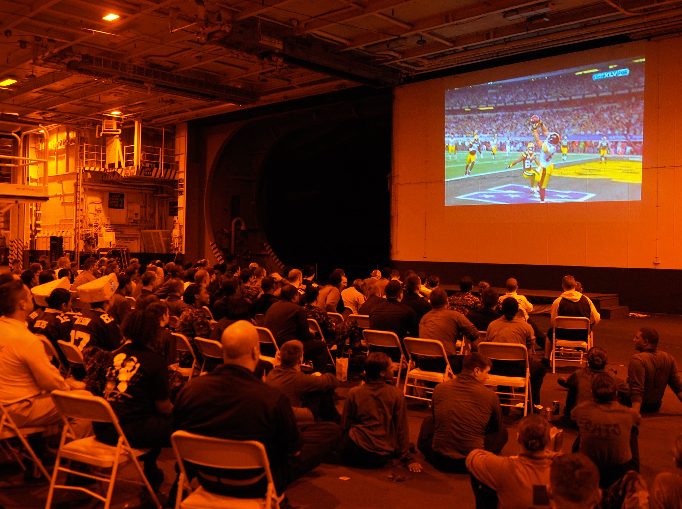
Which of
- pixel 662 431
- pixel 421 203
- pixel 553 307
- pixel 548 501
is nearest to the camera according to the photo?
pixel 548 501

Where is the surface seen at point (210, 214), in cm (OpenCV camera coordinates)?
(-440, -135, 2003)

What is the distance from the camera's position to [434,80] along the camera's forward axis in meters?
14.4

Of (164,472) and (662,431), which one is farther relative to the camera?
(662,431)

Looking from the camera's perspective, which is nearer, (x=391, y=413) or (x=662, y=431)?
(x=391, y=413)

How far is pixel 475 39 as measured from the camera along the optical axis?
41.4ft

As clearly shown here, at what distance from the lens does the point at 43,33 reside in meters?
12.9

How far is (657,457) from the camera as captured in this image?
13.8 feet

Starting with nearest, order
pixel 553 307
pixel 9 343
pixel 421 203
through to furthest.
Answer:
1. pixel 9 343
2. pixel 553 307
3. pixel 421 203

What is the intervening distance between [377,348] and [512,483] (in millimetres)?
3270

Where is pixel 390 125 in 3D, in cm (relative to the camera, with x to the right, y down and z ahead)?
(140, -367, 1697)

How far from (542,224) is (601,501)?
11031 mm

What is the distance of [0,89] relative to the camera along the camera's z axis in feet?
57.8

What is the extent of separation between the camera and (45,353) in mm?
3650

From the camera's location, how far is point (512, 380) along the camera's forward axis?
4.98 meters

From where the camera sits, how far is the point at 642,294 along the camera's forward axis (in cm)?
1159

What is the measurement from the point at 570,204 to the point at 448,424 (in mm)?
9640

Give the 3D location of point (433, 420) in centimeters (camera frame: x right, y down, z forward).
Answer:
(62, 110, 395)

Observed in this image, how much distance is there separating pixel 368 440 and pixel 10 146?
24.4m

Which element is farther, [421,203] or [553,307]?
[421,203]

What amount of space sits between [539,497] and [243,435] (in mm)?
1266

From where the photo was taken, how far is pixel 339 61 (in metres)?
13.5

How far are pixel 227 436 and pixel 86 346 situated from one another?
7.45ft
